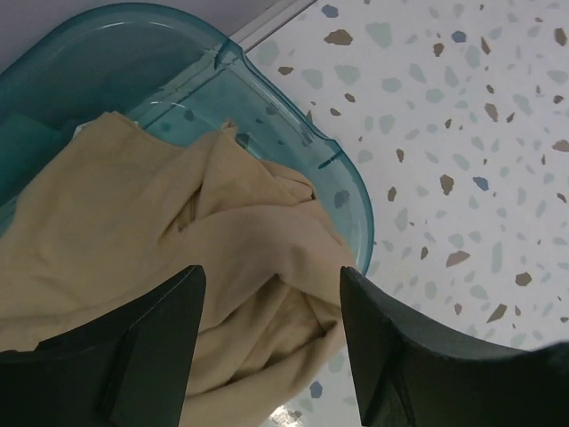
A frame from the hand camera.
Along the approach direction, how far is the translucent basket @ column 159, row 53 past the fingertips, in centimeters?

approx. 16.0cm

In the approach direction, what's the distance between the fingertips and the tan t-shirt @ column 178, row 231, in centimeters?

approx. 6.0cm

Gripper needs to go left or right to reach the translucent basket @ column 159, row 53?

left

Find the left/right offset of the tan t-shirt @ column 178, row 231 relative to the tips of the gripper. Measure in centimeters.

left: 6.3cm

